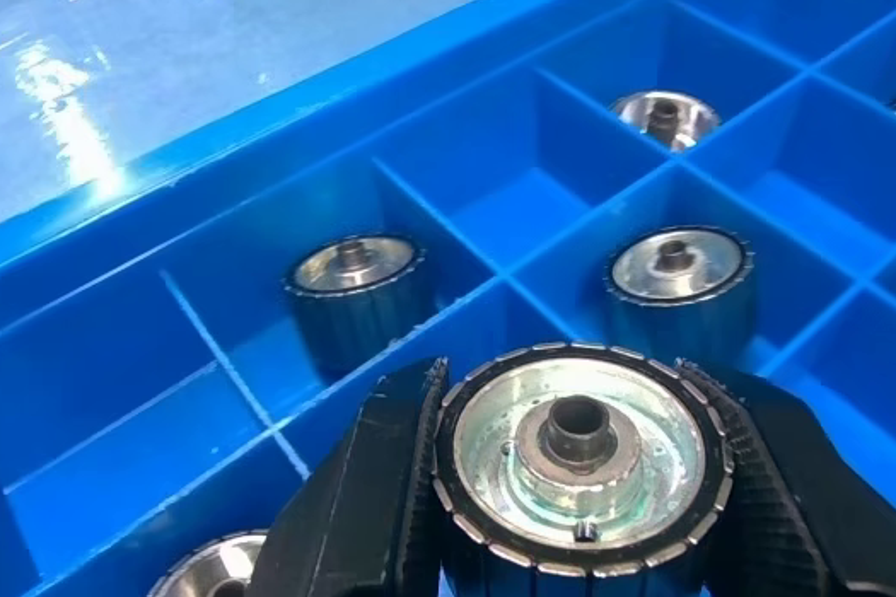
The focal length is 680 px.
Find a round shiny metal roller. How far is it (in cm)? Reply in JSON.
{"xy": [582, 483], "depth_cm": 7.2}
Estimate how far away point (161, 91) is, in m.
0.28
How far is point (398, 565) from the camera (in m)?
0.06
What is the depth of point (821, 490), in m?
0.07
